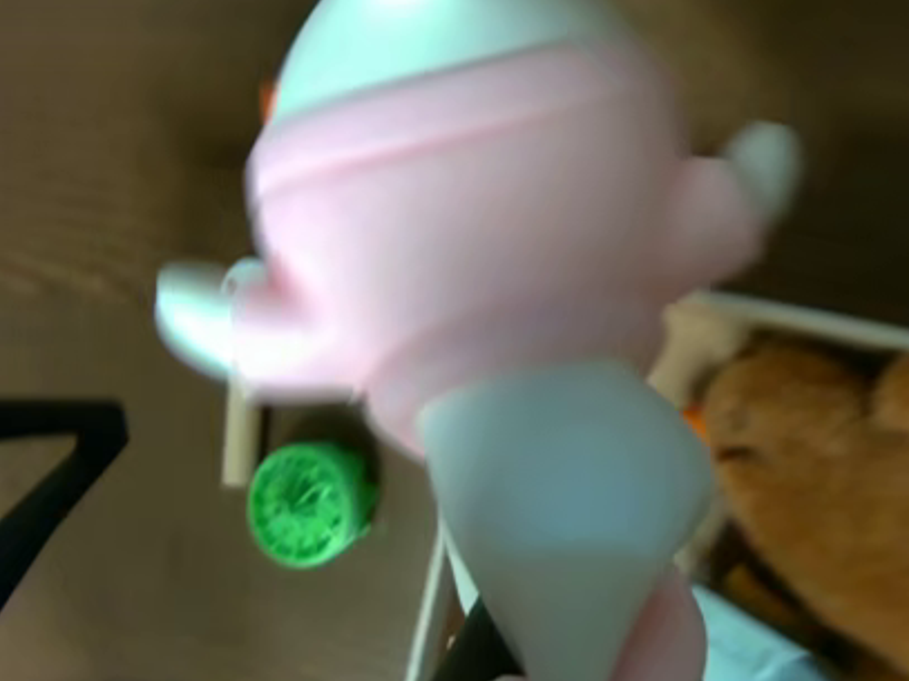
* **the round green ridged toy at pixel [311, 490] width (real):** 2.1 inches
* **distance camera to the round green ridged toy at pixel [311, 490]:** 12.0 inches
